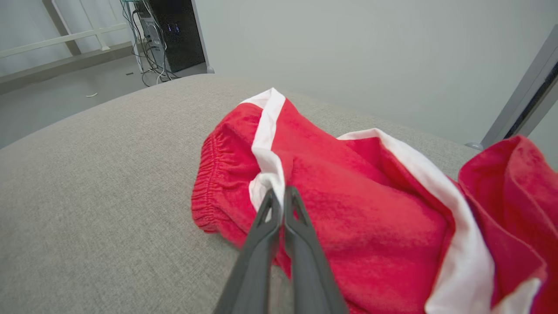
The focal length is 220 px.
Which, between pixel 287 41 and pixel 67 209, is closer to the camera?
pixel 67 209

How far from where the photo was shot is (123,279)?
6.04 inches

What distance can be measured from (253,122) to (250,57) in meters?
0.690

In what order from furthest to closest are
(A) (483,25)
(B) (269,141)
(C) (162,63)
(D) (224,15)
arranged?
(C) (162,63)
(D) (224,15)
(A) (483,25)
(B) (269,141)

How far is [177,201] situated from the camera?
0.674ft

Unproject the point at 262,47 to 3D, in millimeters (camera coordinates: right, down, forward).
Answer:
(-52, -412, 697)

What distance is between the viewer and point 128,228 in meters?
0.188

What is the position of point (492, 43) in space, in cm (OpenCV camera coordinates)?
(39.7, -24.0, 37.1)

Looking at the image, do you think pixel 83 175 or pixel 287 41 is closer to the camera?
pixel 83 175

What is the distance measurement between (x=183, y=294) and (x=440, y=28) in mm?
597

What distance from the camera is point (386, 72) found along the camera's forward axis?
51.1 centimetres

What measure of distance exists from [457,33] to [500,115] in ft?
0.616

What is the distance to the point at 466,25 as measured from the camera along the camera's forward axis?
38.1 cm

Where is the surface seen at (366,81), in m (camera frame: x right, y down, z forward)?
(0.229, -0.238, 0.551)

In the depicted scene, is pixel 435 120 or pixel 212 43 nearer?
pixel 435 120

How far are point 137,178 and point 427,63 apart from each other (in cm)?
57.9

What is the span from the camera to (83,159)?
0.900 feet

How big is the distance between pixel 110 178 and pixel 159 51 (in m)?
1.537

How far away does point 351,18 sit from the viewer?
49.7 cm

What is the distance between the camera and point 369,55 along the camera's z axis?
515 millimetres

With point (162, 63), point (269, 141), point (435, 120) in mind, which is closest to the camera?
point (269, 141)

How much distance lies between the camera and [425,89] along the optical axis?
47.8 centimetres

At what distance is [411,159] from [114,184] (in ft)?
0.953
